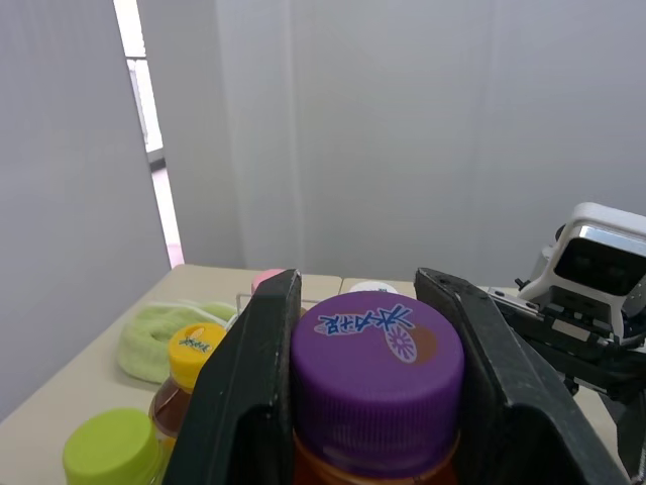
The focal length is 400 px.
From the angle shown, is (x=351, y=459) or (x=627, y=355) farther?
(x=627, y=355)

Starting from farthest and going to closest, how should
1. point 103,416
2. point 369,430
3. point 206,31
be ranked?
1. point 206,31
2. point 103,416
3. point 369,430

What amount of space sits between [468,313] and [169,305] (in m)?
0.617

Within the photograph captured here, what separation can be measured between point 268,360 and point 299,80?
36.84 inches

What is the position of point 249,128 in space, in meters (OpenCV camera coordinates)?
(-0.171, -0.262, 0.911)

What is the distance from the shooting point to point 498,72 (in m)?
0.838

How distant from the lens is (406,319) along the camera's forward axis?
7.7 cm

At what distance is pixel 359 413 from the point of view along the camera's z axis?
6.2 centimetres

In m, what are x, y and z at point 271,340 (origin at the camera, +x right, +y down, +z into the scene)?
(-0.009, 0.016, 0.066)

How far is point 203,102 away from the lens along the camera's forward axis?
860 millimetres

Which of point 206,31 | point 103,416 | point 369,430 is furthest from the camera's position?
point 206,31

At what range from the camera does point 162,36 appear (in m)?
0.824

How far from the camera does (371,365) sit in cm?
6.7

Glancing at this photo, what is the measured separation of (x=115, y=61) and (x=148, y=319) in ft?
1.667

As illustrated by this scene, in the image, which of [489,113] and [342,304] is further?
[489,113]

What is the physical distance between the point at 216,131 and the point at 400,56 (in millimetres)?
433

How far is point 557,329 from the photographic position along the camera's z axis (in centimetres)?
20.9

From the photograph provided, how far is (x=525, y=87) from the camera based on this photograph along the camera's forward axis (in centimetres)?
84.0

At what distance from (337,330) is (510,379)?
0.030 m

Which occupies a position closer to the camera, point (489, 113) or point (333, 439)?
point (333, 439)

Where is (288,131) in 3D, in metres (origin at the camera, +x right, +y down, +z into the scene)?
(-0.091, -0.278, 0.995)

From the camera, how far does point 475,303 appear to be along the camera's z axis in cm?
7.8
